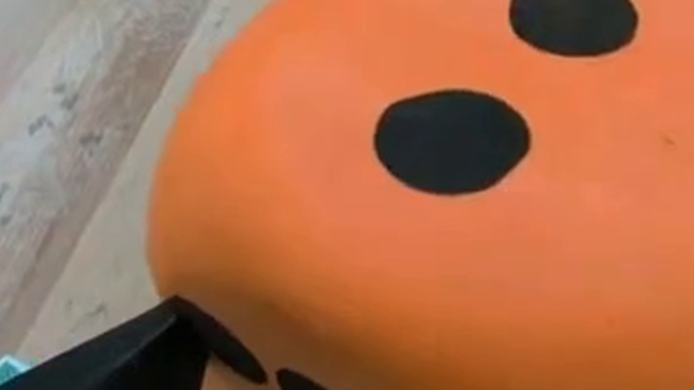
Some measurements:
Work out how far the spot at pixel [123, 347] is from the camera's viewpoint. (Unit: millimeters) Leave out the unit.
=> 89
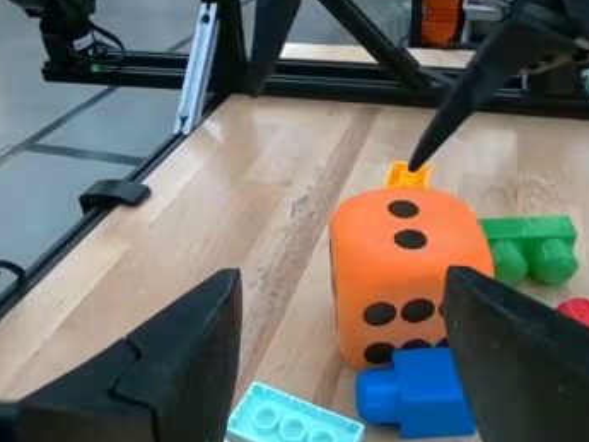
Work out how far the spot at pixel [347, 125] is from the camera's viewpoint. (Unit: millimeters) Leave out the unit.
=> 575
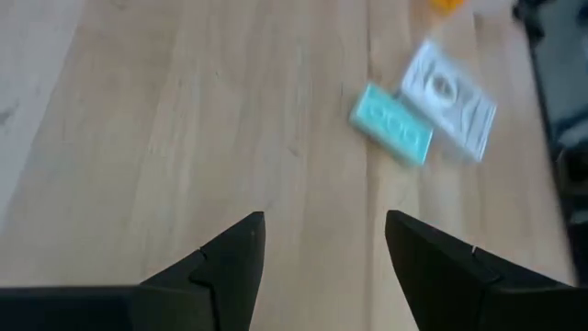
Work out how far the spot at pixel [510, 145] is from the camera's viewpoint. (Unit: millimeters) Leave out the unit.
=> 289
